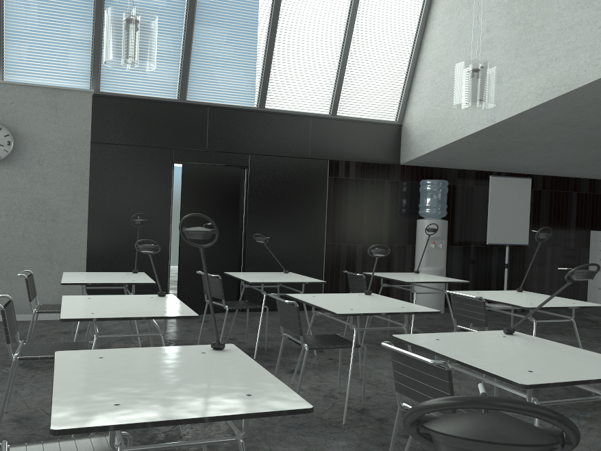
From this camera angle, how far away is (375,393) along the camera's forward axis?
4212 mm

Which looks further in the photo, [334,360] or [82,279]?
[334,360]

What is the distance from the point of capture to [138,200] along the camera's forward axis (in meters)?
7.09

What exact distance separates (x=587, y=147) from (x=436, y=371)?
6409mm

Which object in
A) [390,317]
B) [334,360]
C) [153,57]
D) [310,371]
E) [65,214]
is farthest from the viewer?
[390,317]

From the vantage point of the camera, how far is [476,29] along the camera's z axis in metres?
6.95

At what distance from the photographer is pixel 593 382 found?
85.4 inches

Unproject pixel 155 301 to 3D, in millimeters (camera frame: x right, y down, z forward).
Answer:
(-889, 467, 3706)

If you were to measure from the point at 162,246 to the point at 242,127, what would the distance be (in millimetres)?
1763

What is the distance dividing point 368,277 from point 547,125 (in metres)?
2.96

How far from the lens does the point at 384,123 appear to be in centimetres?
824

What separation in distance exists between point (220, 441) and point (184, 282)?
214 inches

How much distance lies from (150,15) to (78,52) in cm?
287

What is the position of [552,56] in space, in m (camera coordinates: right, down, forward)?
(2.41, -1.61, 5.83)

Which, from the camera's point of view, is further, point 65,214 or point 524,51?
point 65,214

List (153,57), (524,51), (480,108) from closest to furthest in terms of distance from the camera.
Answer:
(153,57), (480,108), (524,51)

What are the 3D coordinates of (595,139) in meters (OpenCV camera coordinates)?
(3.51, -1.02, 7.27)

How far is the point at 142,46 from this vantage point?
4.23 m

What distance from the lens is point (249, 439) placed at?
3.27 metres

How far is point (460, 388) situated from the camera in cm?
443

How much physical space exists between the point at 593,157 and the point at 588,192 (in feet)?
5.16

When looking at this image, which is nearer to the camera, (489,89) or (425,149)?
(489,89)

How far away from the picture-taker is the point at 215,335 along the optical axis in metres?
2.41
